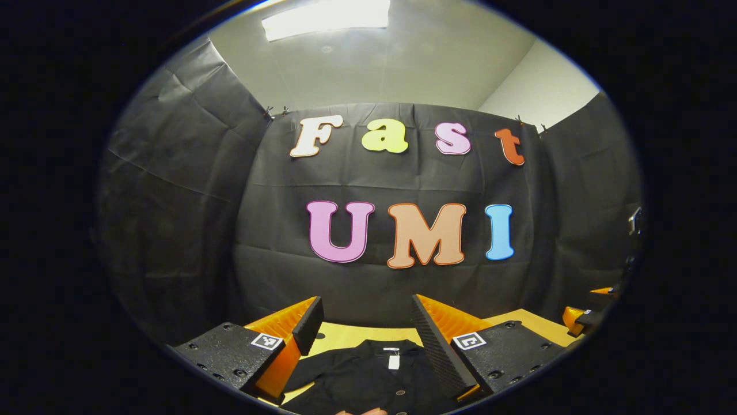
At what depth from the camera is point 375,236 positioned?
2.376 ft

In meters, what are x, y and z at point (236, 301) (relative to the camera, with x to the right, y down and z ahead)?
(-0.694, 0.549, 0.649)

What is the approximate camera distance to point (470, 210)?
69.0 cm

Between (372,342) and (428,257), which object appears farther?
(428,257)

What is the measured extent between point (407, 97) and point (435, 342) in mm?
2410

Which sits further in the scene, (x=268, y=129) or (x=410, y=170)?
(x=268, y=129)

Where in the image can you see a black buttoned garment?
(368, 380)

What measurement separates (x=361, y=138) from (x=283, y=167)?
0.451m

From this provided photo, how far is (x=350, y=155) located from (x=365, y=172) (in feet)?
0.455

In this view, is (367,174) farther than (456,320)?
Yes

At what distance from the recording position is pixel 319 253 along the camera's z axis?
0.735m

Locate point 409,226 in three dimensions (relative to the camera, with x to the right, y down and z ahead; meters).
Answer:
(0.163, 0.076, 0.700)

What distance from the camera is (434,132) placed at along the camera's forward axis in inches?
31.78

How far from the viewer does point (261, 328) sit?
0.073 metres

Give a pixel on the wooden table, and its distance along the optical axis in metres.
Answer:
(345, 337), 0.528 metres

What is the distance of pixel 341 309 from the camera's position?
660 millimetres

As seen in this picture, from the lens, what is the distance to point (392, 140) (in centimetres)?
83.4

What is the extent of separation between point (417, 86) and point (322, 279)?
88.12 inches

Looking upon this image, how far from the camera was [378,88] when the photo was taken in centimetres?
171.3
